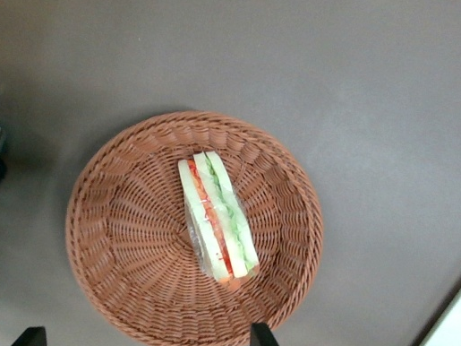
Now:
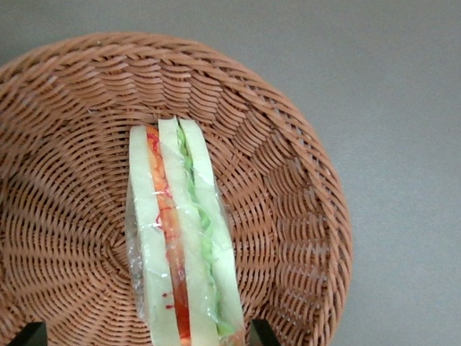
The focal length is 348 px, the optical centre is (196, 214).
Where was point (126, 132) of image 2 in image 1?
[175, 163]
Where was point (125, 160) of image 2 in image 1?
[177, 180]
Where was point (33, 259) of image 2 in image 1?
[131, 248]
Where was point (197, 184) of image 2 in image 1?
[223, 192]
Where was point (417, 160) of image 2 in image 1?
[364, 143]
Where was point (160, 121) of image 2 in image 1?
[194, 155]
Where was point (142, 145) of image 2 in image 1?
[187, 173]
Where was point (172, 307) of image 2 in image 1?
[221, 258]
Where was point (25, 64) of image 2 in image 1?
[116, 142]
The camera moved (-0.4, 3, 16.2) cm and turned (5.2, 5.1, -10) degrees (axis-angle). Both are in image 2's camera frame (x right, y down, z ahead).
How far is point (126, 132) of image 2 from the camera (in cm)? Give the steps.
Same point in image 1: (175, 163)
Lens distortion: small
Without the rotation = (175, 163) rotated by (-5.2, -5.1, 10) degrees = (151, 189)
Parallax in y = 189 − 132 = 57 px
Pixels from centre = 189 − 214 = -25 px
Depth = (focal length × move down − pixels from centre × move ahead) ÷ parallax = (348 × 3 − (-25) × 16.2) ÷ 57 = (1044 − (-405)) ÷ 57 = 1449 ÷ 57 = 25.4 cm
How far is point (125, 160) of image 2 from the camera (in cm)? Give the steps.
Same point in image 1: (177, 180)
Lens distortion: small
Without the rotation = (177, 180) rotated by (-5.2, -5.1, 10) degrees = (149, 206)
Parallax in y = 206 − 160 = 46 px
Pixels from centre = 206 − 214 = -8 px
Depth = (focal length × move down − pixels from centre × move ahead) ÷ parallax = (348 × 3 − (-8) × 16.2) ÷ 46 = (1044 − (-129.6)) ÷ 46 = 1173.6 ÷ 46 = 25.5 cm
